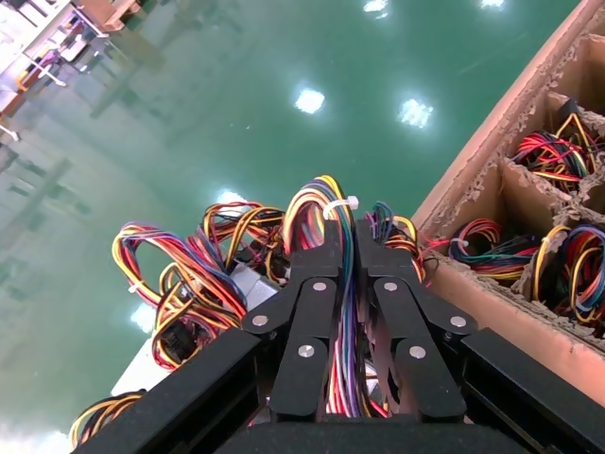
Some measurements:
Operator: Could you tell me how far apart the spot at (487, 278) and the spot at (558, 295) really are? Round it.
Robot: 5 centimetres
Operator: Please report the distance between the lens and the spot at (495, 121). Round it.
Robot: 38 centimetres
Operator: distance the spot at (495, 121) and the spot at (483, 316)
Round it.
Robot: 19 centimetres
